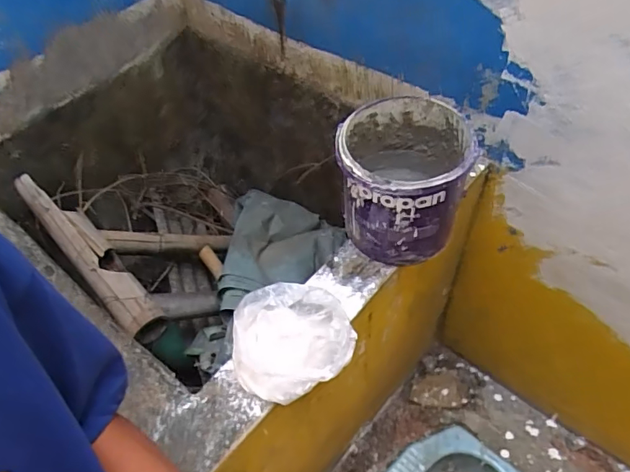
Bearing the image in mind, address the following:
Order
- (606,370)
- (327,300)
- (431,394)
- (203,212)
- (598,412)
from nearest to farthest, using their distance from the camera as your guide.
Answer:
(327,300), (606,370), (598,412), (431,394), (203,212)

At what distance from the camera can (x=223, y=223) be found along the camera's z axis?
1.557m

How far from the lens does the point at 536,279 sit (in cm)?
100.3

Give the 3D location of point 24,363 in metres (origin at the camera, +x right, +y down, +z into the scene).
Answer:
(-0.157, 0.069, 0.266)

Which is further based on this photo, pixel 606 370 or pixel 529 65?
pixel 606 370

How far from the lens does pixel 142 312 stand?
866 mm

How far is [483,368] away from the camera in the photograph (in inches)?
54.46

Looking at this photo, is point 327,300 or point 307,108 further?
point 307,108

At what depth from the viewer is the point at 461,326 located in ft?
4.396

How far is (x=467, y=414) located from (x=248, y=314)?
0.855 metres

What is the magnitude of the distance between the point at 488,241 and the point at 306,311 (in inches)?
20.33

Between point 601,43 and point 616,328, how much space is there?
561 millimetres

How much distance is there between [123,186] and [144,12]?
439mm

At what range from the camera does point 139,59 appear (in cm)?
119.0

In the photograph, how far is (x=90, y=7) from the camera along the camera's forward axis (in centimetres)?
107.6

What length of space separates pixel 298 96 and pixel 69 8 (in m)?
0.516

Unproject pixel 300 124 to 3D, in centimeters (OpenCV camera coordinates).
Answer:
(-3.6, -27.5, 121.2)

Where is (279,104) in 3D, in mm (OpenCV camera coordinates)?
(-95, -349, 1314)

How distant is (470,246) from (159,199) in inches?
33.82

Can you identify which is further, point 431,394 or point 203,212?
point 203,212

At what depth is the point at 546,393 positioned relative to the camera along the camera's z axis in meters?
1.268

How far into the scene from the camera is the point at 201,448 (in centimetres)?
61.8

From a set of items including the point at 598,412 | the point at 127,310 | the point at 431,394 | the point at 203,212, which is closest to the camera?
the point at 127,310
